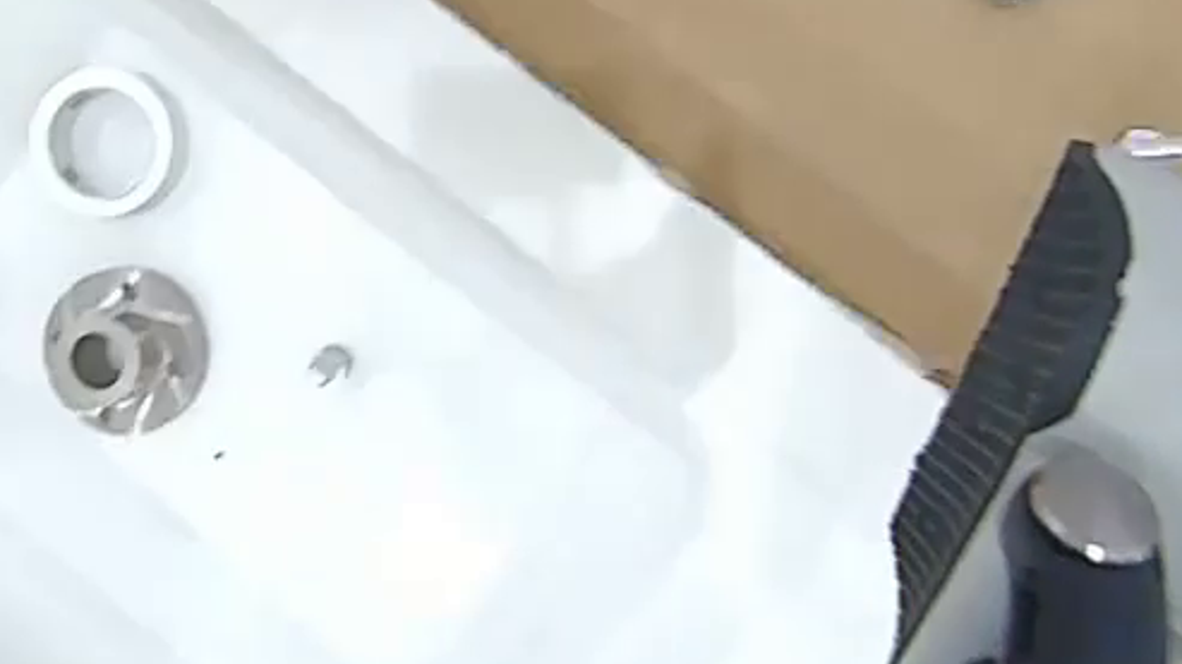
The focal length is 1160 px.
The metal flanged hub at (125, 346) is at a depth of 37 cm.
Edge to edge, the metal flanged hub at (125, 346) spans 5 cm.
